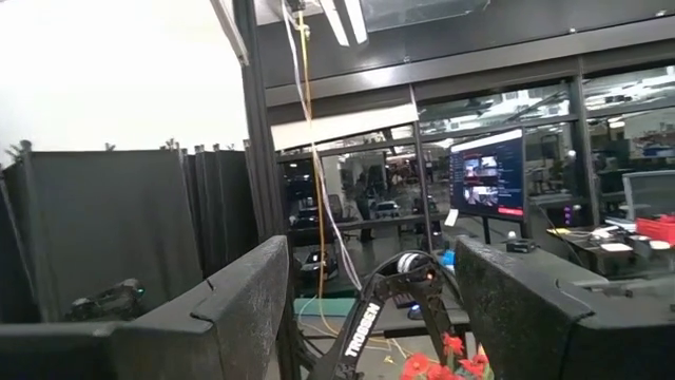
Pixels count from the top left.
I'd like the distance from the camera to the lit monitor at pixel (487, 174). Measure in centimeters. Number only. 129
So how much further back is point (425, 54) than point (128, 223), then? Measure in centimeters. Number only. 119
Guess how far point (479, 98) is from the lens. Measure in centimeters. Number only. 335
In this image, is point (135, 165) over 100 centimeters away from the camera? yes
